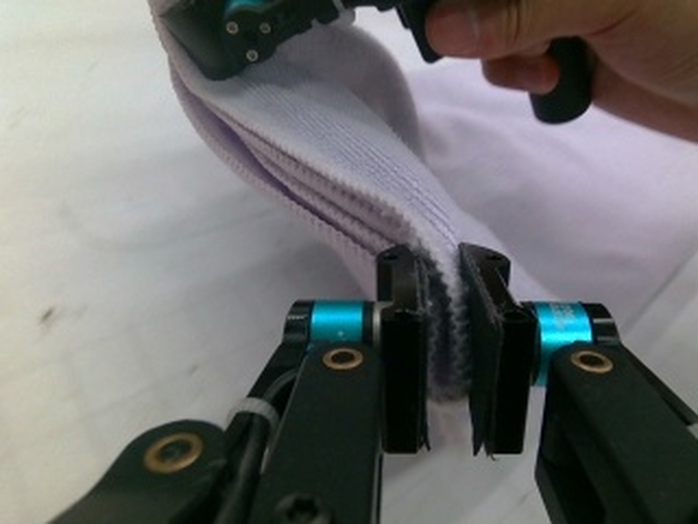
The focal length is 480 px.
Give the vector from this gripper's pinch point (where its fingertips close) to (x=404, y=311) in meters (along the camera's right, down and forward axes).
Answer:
(-0.011, 0.001, -0.035)

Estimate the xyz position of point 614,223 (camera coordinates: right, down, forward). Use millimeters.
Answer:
(149, -22, 253)

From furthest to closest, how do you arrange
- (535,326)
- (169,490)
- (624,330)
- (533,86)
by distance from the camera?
(624,330) → (533,86) → (535,326) → (169,490)

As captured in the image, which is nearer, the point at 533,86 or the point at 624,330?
the point at 533,86

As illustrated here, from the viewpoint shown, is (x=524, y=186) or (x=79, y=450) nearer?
(x=79, y=450)

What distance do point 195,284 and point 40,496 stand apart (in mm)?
78

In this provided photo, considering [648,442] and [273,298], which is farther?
[273,298]

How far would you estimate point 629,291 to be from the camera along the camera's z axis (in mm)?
219

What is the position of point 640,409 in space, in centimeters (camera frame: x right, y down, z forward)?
(3.8, 1.9, 5.7)

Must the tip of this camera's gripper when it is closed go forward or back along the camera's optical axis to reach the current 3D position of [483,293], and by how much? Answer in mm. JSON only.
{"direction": "back", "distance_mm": 29}

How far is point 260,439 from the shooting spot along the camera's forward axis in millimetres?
63

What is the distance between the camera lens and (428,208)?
0.331ft

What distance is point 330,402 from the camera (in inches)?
2.43

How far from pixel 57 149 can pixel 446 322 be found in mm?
206

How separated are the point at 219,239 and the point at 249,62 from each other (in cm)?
8.7

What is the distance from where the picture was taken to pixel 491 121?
0.30 m

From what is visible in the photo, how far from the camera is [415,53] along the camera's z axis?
13.74 inches

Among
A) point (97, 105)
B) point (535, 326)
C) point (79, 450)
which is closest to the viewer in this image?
point (535, 326)

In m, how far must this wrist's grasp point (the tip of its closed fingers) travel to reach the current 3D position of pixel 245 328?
0.09

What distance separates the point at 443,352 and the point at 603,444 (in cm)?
3.9

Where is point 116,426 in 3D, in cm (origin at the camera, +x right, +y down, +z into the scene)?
(-6.9, 4.9, 14.7)

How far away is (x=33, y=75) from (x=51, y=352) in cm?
16.9

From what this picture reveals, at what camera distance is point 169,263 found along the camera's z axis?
19.0cm

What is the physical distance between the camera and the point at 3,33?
275mm

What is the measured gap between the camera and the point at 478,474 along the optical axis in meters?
0.15

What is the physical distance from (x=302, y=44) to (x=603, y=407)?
138 mm

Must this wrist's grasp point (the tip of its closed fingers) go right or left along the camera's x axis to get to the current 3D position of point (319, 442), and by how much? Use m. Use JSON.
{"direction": "left", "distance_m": 0.024}
